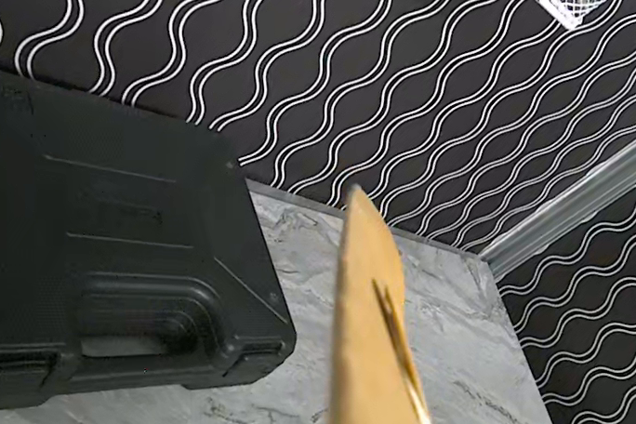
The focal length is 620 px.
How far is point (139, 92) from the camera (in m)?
0.513
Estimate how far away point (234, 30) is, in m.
0.494
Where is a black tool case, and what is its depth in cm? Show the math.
Pixel: (81, 267)
Endpoints: (69, 90), (99, 389)
Size in pixels = sqrt((99 - 69)^2 + (389 - 90)^2) = 301 px
Actual size: about 18.4 cm
Distance = focal length * actual size / size in pixels = 620 * 18.4 / 301 = 37.9 cm
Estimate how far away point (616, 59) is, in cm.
65.6
